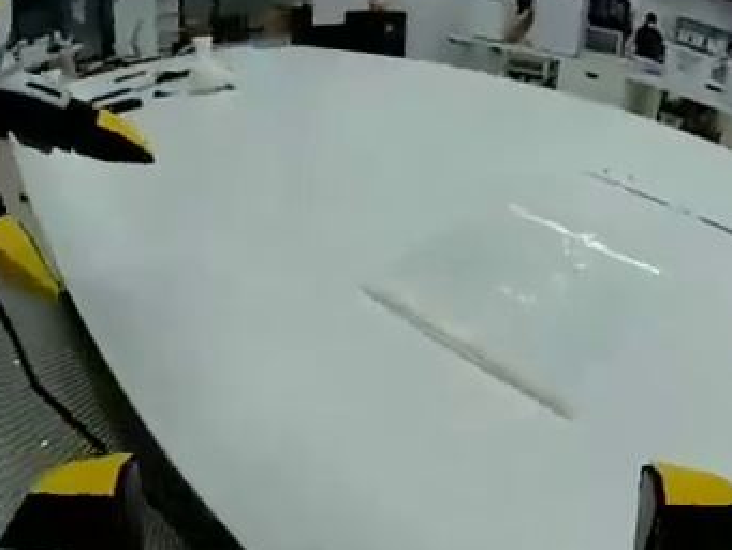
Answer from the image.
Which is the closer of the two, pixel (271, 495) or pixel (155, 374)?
Pixel (271, 495), by the look of it.
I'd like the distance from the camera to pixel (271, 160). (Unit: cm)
Depth: 54.6 cm.
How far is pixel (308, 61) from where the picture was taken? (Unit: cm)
The camera is 130.9 cm from pixel (308, 61).
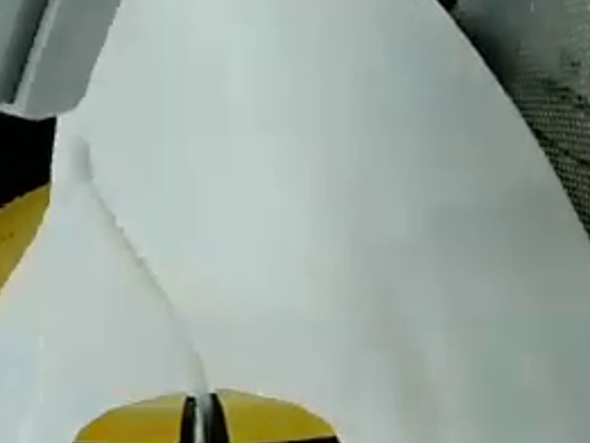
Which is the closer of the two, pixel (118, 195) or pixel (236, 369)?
Pixel (236, 369), by the look of it.
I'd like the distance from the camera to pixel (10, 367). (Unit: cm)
Depth: 29.3 cm.
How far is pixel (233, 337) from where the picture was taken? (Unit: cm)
The camera is 23.8 cm from pixel (233, 337).
